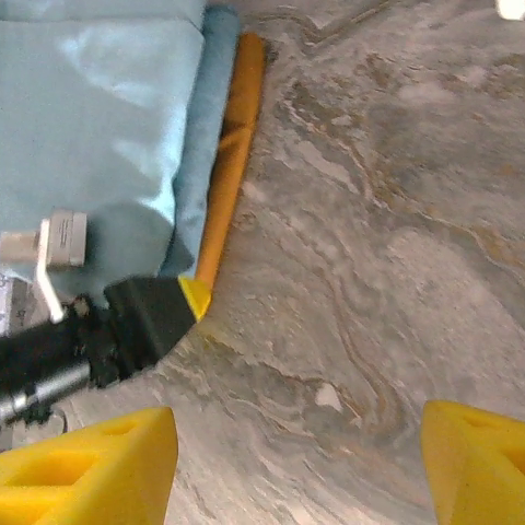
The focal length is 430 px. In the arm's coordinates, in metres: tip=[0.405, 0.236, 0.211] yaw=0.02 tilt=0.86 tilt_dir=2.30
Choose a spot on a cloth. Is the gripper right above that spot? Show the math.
Cloth: at (69, 90)
Going straight down, the gripper lands at: (499, 368)
Error right in the picture ≈ -0.308 m
Error up in the picture ≈ 0.242 m
Picture right, in the arm's axes = (cos(yaw), sin(yaw)) = (cos(0.02), sin(0.02)) = (1.000, 0.020)
Picture up, in the arm's axes = (-sin(yaw), cos(yaw)) = (-0.020, 1.000)
Move = error right × picture right + error up × picture up = -0.308 × (1.000, 0.020) + 0.242 × (-0.020, 1.000) = (-0.313, 0.236) m
New position = tip + move = (0.405, 0.236) + (-0.313, 0.236) = (0.092, 0.472) m
Length of the move = √((-0.313)² + 0.236²) = 0.392 m
Lined up (within 0.02 m)? 0.392 ≥ 0.02, so no
